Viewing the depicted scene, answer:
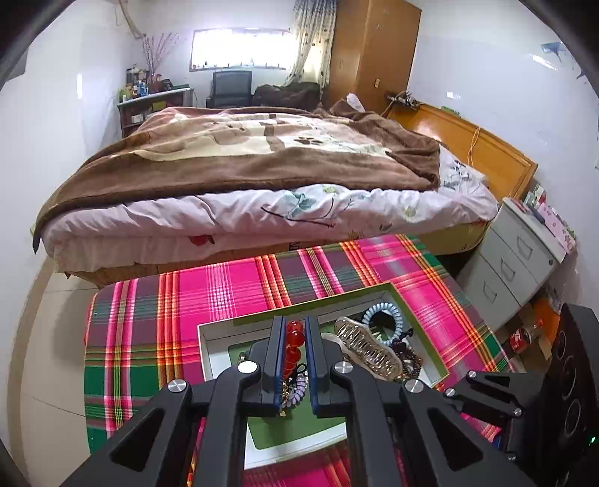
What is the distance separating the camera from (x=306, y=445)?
168 millimetres

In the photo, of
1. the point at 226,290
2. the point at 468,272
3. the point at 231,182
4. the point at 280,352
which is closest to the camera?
the point at 280,352

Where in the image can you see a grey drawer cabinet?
(517, 255)

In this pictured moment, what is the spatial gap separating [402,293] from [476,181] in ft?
3.463

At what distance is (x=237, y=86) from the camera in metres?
1.853

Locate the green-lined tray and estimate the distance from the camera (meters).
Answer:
(221, 328), 0.226 meters

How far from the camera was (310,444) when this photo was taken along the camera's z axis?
169 mm

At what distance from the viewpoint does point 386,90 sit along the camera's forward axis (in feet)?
5.111

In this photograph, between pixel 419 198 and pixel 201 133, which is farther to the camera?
pixel 201 133

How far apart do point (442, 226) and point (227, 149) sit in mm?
870

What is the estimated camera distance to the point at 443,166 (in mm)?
987

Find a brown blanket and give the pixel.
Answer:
[243,157]

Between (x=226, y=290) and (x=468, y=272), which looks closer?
(x=226, y=290)

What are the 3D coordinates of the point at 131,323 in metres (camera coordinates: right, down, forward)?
(-0.207, 0.077, 0.227)

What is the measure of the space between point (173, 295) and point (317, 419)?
22.9 centimetres

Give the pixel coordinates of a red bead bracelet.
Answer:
[295, 337]

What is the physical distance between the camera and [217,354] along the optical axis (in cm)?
22.5

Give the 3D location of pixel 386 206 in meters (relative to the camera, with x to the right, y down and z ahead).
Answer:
(0.265, -0.166, 0.632)

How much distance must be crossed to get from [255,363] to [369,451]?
5.3 cm

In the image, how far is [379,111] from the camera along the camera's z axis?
1693 mm

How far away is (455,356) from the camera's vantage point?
9.78 inches
